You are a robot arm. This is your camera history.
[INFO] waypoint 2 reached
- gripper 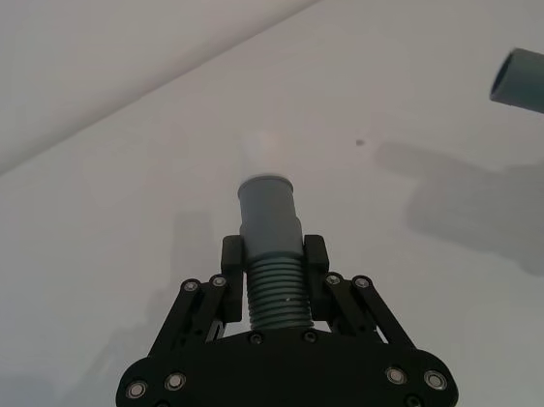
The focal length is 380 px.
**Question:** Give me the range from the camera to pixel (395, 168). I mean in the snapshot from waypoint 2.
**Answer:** 28.9 centimeters

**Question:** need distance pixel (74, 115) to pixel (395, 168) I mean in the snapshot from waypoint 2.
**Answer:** 29.1 centimeters

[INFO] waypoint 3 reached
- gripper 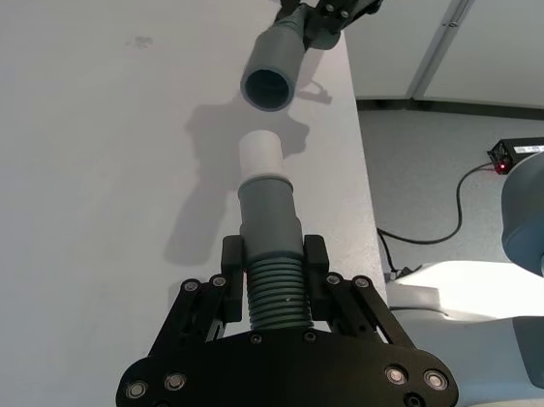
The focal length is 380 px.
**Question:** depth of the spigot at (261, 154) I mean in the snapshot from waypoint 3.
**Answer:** 18.0 centimeters

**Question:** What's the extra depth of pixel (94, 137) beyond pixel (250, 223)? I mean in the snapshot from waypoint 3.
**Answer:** 14.0 centimeters

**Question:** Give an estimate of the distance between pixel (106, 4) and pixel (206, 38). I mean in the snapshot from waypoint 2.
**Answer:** 10.5 centimeters

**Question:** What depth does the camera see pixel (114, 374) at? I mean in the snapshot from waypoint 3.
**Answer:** 20.4 centimeters

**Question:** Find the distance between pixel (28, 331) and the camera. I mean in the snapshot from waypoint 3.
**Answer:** 20.5 centimeters

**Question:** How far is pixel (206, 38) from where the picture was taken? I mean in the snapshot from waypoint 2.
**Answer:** 39.0 centimeters

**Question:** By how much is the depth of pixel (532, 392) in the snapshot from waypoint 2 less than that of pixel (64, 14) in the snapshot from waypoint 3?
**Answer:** 20.9 centimeters

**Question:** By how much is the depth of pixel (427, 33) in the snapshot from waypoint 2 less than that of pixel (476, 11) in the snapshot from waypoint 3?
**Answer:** 71.0 centimeters

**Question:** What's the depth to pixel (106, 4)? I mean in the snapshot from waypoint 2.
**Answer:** 31.3 centimeters

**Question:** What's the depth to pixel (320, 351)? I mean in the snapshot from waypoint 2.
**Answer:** 9.9 centimeters

